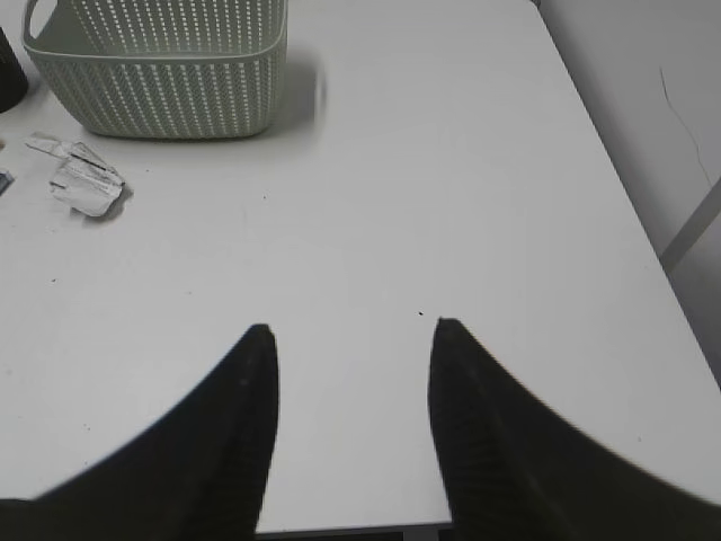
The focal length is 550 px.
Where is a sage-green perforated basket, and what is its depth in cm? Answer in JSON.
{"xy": [157, 68], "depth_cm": 42.2}
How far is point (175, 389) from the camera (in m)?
0.351
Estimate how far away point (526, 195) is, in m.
0.466
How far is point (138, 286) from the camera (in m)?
0.398
